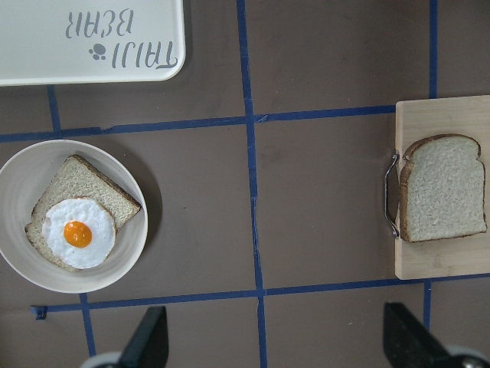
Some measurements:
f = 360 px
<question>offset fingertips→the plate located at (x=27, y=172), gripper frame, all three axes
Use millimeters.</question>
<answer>left by 288 mm, then up by 40 mm, then forward by 292 mm</answer>
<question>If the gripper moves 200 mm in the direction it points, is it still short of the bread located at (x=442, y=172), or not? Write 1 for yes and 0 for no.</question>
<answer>1</answer>
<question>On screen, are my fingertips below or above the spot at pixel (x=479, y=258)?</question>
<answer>below</answer>
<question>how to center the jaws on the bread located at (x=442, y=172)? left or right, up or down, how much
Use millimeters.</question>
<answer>right by 233 mm, then up by 40 mm</answer>
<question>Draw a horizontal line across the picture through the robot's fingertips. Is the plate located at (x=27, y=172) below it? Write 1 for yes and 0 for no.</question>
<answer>0</answer>
